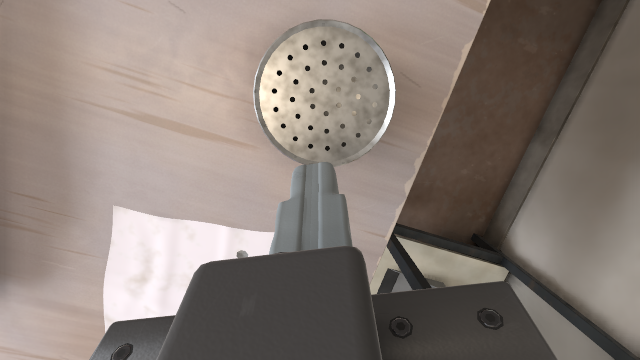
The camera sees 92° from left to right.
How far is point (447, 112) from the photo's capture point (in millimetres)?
1154

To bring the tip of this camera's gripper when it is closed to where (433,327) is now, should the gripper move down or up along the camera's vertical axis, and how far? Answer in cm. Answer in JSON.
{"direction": "down", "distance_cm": 2.6}

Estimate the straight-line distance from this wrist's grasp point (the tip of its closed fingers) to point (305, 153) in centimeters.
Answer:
10.0

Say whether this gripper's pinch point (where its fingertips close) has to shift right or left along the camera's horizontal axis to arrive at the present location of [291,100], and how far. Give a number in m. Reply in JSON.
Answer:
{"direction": "left", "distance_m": 0.022}

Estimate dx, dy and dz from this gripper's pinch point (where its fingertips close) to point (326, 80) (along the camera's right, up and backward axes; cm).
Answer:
(0.7, 8.4, -9.3)

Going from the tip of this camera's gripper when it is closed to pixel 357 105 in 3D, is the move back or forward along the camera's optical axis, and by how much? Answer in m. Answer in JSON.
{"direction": "forward", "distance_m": 0.089}

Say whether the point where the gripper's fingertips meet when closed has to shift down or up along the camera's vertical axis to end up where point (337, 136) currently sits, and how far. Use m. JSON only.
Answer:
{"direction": "up", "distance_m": 0.039}

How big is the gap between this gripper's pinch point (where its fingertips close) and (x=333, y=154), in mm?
102

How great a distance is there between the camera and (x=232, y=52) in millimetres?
355

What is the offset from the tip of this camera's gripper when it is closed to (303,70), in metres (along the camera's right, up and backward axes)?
(-0.011, 0.087, -0.079)

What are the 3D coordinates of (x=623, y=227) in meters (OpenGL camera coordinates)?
(0.812, -0.127, -0.831)

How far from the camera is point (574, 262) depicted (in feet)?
3.040

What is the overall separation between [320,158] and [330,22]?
10.2 cm

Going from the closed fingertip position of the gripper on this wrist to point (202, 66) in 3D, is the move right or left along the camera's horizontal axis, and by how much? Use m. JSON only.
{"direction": "left", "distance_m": 0.133}

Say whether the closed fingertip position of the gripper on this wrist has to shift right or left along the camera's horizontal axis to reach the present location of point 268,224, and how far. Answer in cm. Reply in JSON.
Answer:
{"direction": "left", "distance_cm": 6.7}

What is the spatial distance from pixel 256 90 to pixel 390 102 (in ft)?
0.347

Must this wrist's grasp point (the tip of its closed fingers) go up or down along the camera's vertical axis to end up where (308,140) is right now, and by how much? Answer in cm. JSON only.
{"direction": "up", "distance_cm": 3.6}

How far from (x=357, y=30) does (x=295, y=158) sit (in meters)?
0.108

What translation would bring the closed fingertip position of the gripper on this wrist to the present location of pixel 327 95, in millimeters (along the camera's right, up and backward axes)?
(7, 70, -85)

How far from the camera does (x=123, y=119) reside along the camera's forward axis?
365mm
